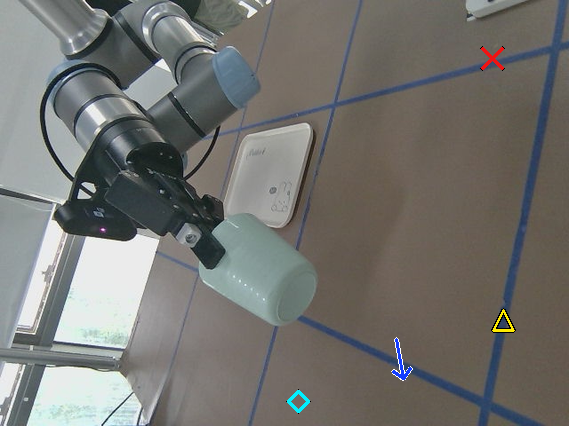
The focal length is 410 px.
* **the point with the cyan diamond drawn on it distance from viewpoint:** 0.648 m
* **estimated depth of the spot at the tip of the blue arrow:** 0.512 m
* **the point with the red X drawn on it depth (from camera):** 0.542 m
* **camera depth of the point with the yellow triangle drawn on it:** 0.435 m
